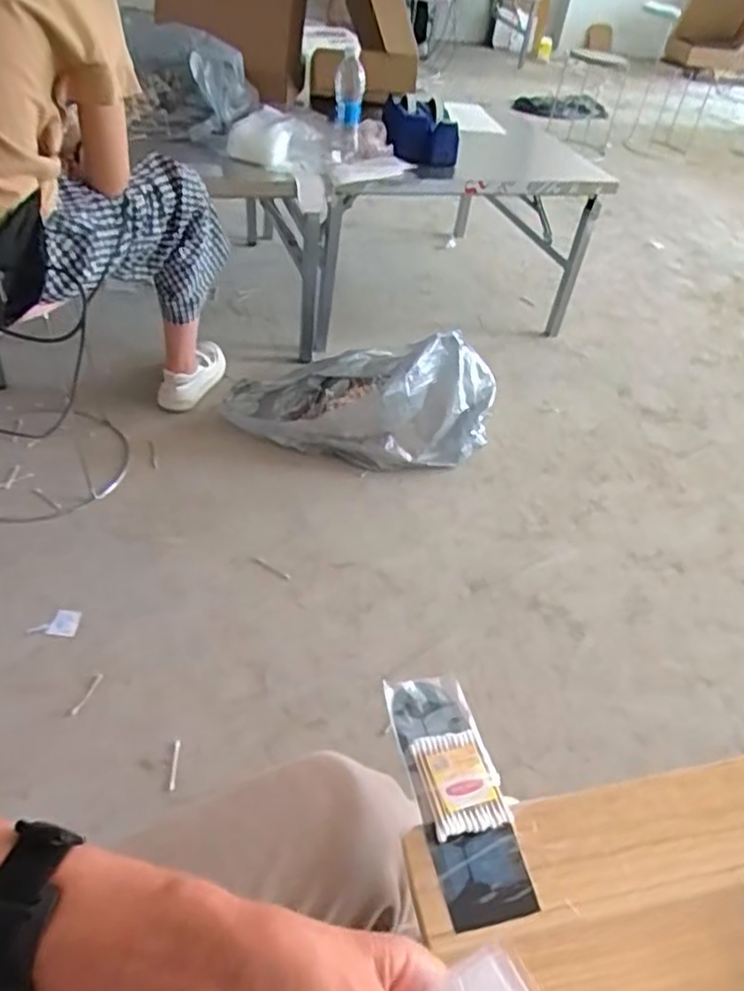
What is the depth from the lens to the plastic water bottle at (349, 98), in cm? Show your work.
Edge pixels: (353, 43), (353, 150)
Physical size parallel to the image plane ≈ 24.4 cm
Apparent size = 150 - 43 = 107 px
Focal length ≈ 670 px
Distance from the camera = focal length × physical size / apparent size = 670 × 24.4 / 107 = 152.8 cm
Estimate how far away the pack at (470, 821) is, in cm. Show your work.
Edge pixels: (423, 678), (499, 924)
Physical size parallel to the image plane ≈ 18.9 cm
Apparent size = √((499 - 423)² + (924 - 678)²) = 257 px
Distance from the camera = focal length × physical size / apparent size = 670 × 18.9 / 257 = 49.3 cm
